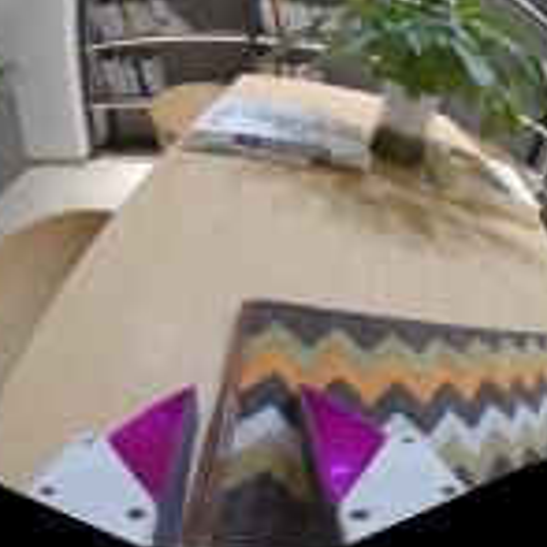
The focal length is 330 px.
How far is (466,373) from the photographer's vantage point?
206mm

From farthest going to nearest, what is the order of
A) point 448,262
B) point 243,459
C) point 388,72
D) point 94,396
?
point 388,72
point 448,262
point 94,396
point 243,459

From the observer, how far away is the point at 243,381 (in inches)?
7.46

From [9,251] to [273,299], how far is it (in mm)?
327

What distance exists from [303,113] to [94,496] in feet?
1.842

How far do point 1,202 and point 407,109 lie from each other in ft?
7.257

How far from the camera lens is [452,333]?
0.764 feet

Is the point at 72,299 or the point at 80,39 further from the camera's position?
the point at 80,39

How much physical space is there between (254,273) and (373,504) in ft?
0.734

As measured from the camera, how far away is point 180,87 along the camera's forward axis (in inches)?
30.30

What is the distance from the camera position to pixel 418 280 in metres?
0.296

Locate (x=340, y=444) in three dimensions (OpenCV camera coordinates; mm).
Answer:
(26, 62, 105)

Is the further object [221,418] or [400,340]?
[400,340]

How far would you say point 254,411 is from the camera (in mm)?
177

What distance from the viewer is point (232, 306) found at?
0.824 ft

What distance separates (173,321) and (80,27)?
2071 mm

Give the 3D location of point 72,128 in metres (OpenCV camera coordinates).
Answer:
(-1.270, -0.933, 1.642)

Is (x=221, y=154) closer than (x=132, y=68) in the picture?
Yes

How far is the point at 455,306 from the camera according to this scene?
0.277m

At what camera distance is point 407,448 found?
0.095 metres

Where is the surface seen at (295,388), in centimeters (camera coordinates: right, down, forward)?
(1.5, 7.0, 19.0)

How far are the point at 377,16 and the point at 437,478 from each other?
1.673 feet

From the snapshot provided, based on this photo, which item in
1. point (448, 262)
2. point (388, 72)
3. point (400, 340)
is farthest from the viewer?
point (388, 72)
